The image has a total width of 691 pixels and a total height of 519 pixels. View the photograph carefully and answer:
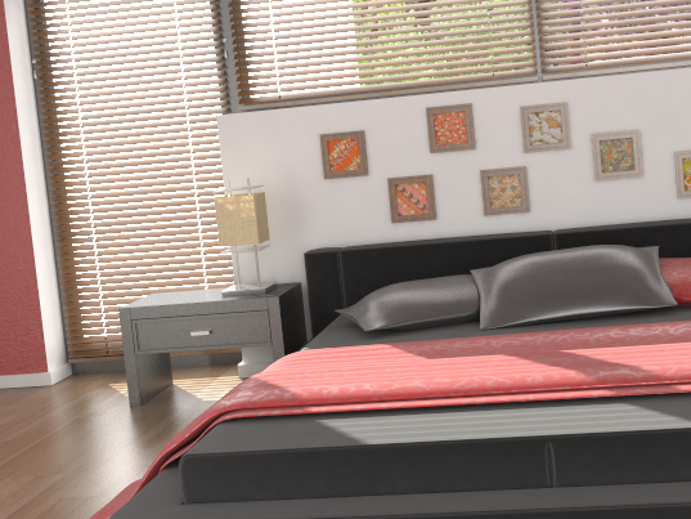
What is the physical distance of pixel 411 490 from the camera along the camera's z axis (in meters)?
2.80

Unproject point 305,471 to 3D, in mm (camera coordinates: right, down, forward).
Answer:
(-97, 521, 2842)

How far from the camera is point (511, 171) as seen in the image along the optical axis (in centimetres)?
491

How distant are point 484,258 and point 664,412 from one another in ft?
6.72

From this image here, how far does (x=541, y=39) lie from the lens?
5.09m

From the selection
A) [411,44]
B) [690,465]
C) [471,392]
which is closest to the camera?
[690,465]

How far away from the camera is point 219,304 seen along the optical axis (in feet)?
15.7

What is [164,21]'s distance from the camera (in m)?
5.42

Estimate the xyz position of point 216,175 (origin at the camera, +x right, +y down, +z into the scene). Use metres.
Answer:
(-0.61, -0.40, 5.49)

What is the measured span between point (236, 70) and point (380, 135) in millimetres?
862

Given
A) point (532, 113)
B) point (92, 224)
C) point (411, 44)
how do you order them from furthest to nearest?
point (92, 224), point (411, 44), point (532, 113)

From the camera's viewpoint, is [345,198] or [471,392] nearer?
[471,392]

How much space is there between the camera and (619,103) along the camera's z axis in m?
4.80

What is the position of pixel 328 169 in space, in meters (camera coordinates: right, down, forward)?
(-0.07, -0.40, 5.07)

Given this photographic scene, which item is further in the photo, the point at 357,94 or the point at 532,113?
the point at 357,94

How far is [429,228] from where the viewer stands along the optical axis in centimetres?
503

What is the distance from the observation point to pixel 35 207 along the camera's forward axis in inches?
219

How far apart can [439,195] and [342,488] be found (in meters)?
2.36

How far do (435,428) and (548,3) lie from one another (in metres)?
2.83

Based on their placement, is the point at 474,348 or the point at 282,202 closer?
the point at 474,348

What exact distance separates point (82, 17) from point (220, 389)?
1956 millimetres

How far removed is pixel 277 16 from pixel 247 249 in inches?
45.1

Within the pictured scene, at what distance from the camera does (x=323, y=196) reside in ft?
16.7
